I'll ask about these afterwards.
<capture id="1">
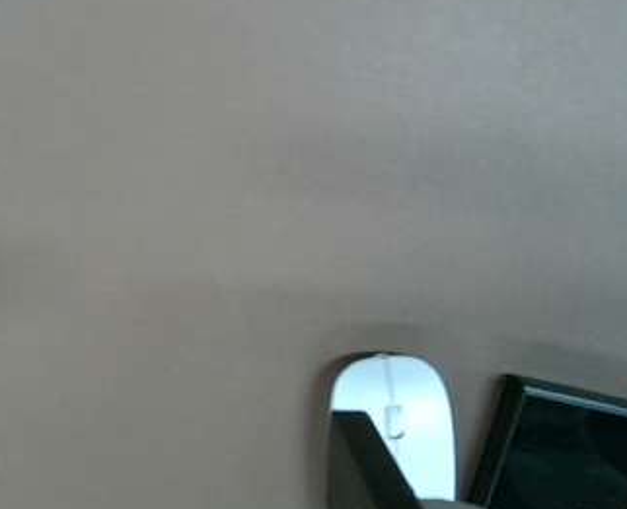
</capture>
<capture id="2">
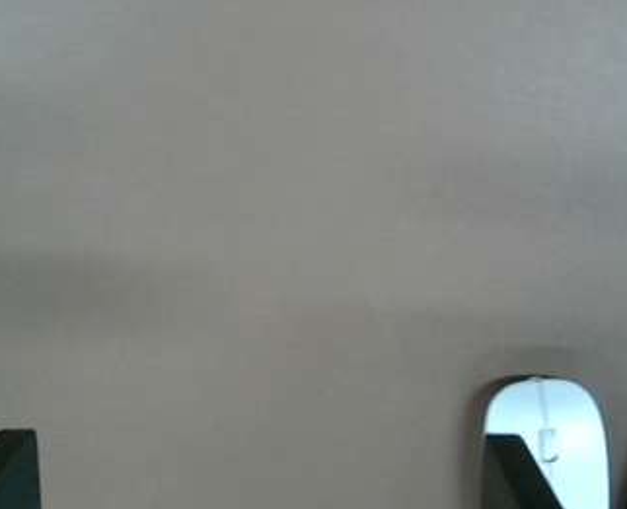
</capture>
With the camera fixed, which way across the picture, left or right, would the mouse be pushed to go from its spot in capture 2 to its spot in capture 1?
Left
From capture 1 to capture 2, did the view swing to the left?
Yes
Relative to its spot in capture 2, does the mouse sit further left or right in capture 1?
Left
